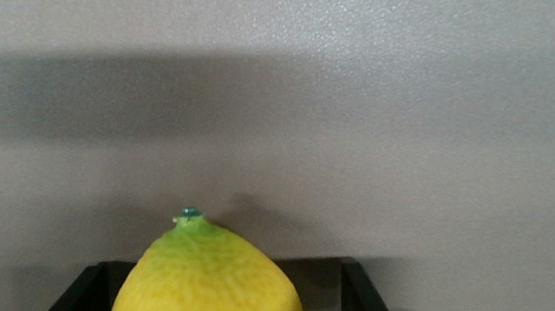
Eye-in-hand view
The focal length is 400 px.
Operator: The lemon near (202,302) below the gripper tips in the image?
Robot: yes
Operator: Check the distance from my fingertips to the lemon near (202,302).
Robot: 2.5 in
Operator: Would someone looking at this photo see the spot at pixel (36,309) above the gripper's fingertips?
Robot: no
